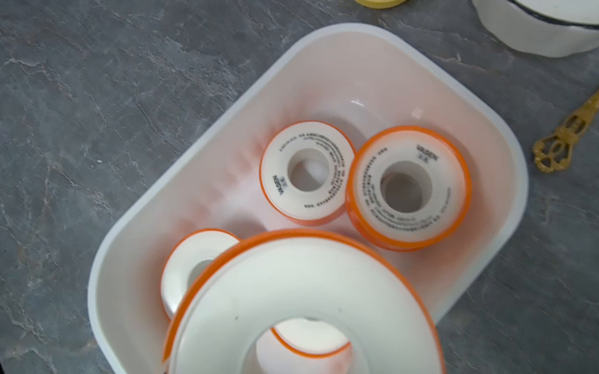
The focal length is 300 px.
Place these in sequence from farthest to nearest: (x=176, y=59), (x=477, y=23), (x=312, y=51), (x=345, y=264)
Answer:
(x=176, y=59)
(x=477, y=23)
(x=312, y=51)
(x=345, y=264)

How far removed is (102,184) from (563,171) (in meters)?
0.372

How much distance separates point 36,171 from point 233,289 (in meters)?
0.306

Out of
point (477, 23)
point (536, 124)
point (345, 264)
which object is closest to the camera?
point (345, 264)

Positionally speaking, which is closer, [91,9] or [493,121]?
[493,121]

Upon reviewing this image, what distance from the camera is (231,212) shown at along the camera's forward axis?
239 millimetres

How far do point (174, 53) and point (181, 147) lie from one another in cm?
9.1

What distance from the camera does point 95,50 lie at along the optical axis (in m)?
0.305

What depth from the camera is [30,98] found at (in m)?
0.300

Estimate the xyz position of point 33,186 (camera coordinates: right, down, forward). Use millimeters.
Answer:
(-242, 0, 274)

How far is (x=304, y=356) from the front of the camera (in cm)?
18.5

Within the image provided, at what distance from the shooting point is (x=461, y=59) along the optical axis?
25.3 centimetres

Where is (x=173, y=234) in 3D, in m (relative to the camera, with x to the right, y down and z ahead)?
(-0.093, 0.033, 0.219)

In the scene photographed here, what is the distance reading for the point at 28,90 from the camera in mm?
302

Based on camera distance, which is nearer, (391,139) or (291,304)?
(291,304)

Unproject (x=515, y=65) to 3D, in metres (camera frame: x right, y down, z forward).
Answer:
(0.175, -0.090, 0.245)

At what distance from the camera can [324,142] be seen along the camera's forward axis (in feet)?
0.708

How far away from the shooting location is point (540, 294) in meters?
0.201

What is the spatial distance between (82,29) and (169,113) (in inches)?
5.49

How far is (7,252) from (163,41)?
0.225 metres

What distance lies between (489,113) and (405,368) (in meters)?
0.153

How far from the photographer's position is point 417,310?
7.0cm
